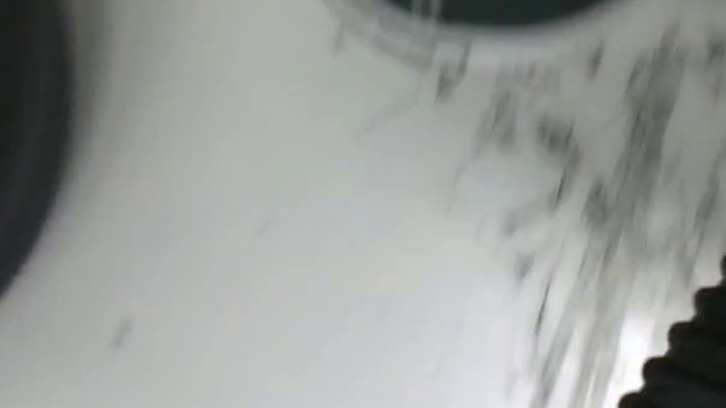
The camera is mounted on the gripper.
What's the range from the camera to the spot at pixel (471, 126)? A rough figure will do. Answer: ~279 mm.
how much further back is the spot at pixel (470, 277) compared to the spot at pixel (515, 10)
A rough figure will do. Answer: ~110 mm.
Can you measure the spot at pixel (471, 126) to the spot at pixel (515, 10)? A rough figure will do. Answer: ~114 mm.
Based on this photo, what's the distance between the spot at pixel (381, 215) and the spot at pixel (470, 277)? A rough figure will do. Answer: ~27 mm.
